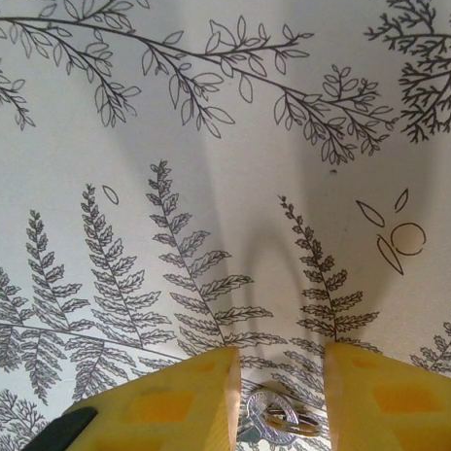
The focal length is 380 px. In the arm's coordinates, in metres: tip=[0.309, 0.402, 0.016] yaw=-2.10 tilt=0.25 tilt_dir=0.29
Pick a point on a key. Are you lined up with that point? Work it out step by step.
Key: pixel (274, 422)
Spot straight below the gripper: (283, 360)
Error right in the image ≈ -0.003 m
Error up in the image ≈ -0.020 m
Image right, in the arm's axes = (cos(yaw), sin(yaw)) = (cos(-2.10), sin(-2.10)) = (-0.505, -0.863)
Image up, in the arm's axes = (-sin(yaw), cos(yaw)) = (0.863, -0.505)
Move = error right · image right + error up · image up = -0.003 · (-0.505, -0.863) + (-0.020) · (0.863, -0.505) = (-0.016, 0.013) m
Target = tip + move = (0.309, 0.402) + (-0.016, 0.013) = (0.293, 0.415) m
Distance to move = √((-0.016)² + 0.013²) = 0.021 m
Lined up (within 0.02 m)? 0.021 ≥ 0.02, so no
